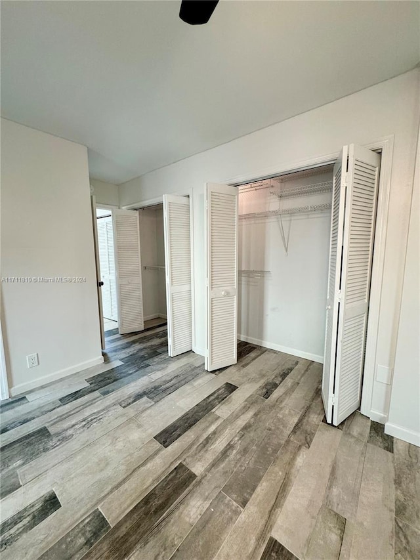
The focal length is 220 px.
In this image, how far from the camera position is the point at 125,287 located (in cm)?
400

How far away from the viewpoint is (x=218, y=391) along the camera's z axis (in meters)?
2.27

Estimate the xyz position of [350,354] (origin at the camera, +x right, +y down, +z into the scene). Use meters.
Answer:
(1.15, 0.61, 1.81)

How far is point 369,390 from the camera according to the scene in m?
1.86

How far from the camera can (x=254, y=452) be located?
5.21 ft

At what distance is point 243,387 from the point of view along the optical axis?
2.33 m

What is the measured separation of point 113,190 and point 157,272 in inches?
71.7

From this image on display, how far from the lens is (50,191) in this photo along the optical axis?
7.85ft

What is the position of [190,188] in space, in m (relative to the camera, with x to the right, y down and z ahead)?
(-0.26, -1.21, 2.93)

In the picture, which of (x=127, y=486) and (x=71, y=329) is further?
(x=71, y=329)

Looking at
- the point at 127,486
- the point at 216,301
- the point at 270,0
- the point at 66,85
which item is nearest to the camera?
the point at 270,0

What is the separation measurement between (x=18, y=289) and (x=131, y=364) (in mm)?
1493

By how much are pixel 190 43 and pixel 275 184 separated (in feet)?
6.46

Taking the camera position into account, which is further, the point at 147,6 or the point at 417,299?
the point at 417,299

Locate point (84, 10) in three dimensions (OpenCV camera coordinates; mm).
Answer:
(-642, -1381, 1137)

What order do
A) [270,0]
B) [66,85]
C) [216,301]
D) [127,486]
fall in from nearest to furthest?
[270,0] < [127,486] < [66,85] < [216,301]

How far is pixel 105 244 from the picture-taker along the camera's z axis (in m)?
4.42

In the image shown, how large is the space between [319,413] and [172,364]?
1701 millimetres

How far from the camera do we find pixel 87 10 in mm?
1134

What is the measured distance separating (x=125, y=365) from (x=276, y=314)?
2148mm

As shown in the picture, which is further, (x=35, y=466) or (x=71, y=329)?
(x=71, y=329)

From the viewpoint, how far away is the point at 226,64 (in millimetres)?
1479

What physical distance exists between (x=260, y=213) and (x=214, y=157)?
98cm
